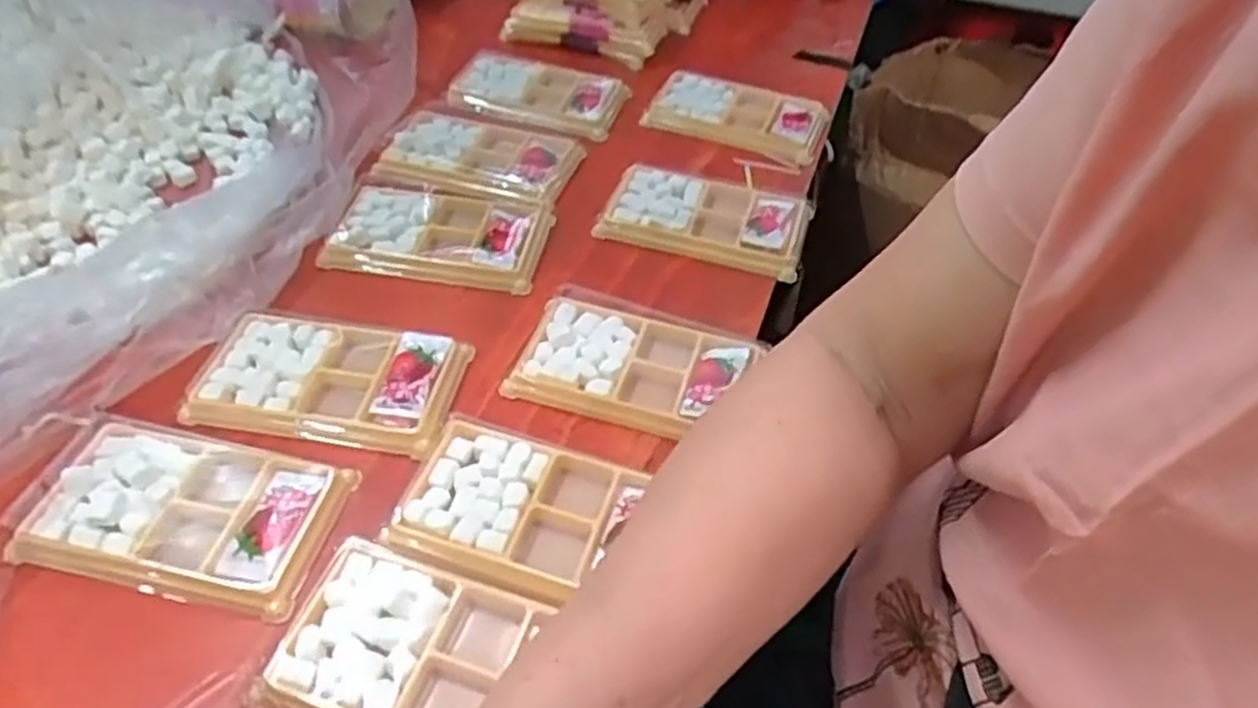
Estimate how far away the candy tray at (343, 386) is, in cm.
43.7
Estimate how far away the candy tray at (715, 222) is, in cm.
54.9
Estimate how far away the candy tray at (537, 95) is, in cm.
65.0
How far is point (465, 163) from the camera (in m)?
0.57
